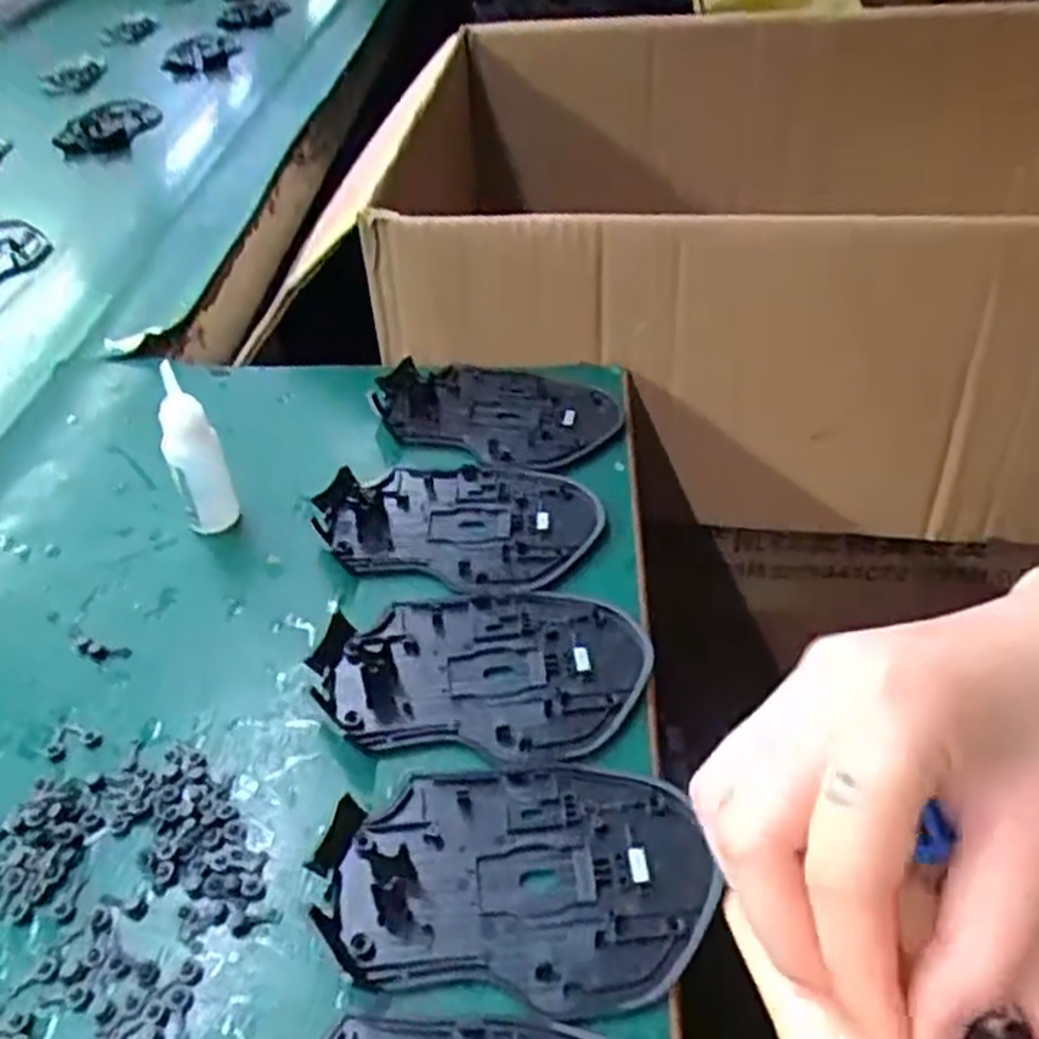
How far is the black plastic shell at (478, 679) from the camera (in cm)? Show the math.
Edges: (313, 685), (651, 672)
True span ~ 12.0 cm
Span in the image = sqrt((651 - 313)**2 + (685 - 672)**2) = 338 px
Focal length ~ 920 px
Distance = focal length * true span / span in the image = 920 * 12.0 / 338 = 32.7 cm
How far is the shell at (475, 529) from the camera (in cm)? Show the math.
Edges: (314, 529), (605, 529)
True span ~ 12.1 cm
Span in the image = 605 - 314 = 291 px
Distance = focal length * true span / span in the image = 920 * 12.1 / 291 = 38.3 cm
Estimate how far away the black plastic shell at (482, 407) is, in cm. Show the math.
Edges: (370, 399), (623, 424)
True span ~ 12.2 cm
Span in the image = sqrt((623 - 370)**2 + (424 - 399)**2) = 254 px
Distance = focal length * true span / span in the image = 920 * 12.2 / 254 = 44.2 cm
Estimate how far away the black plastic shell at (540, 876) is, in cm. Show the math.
Edges: (317, 852), (713, 917)
True span ~ 11.8 cm
Span in the image = sqrt((713 - 317)**2 + (917 - 852)**2) = 401 px
Distance = focal length * true span / span in the image = 920 * 11.8 / 401 = 27.1 cm
